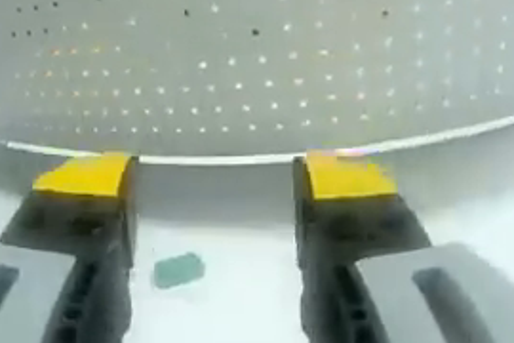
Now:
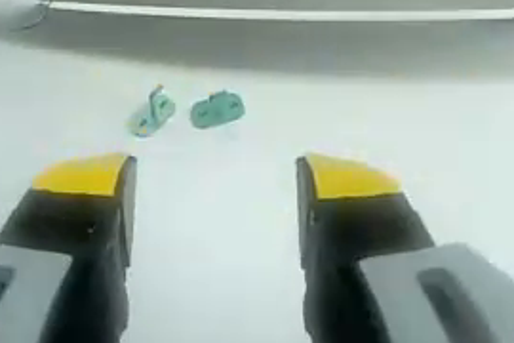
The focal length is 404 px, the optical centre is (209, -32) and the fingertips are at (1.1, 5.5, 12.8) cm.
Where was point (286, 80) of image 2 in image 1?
[250, 230]
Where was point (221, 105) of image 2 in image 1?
[183, 267]
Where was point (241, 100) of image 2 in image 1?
[203, 262]
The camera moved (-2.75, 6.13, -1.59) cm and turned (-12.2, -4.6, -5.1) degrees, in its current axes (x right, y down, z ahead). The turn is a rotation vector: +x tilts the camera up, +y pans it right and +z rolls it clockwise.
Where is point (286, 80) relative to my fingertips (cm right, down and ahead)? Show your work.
Match in image 1: (250, 230)
Lens distortion: too large to triangulate
Depth by eye ≈ 34.5 cm
Right of the camera ≈ 6.9 cm
Down from the camera ≈ 10.0 cm
From the fingertips = (right, down, depth) - fingertips = (6.9, 10.0, 34.5) - (1.1, 5.5, 12.8) = (5.8, 4.5, 21.7) cm
Is that point where the fingertips would close? no
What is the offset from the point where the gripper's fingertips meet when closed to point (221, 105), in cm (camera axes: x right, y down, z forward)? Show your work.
Match in image 1: (183, 267)
Lens distortion: too large to triangulate
Depth by eye ≈ 32.9 cm
Right of the camera ≈ 1.1 cm
Down from the camera ≈ 11.6 cm
From the fingertips = (right, down, depth) - fingertips = (1.1, 11.6, 32.9) - (1.1, 5.5, 12.8) = (0.0, 6.1, 20.1) cm
Is that point where the fingertips would close? no
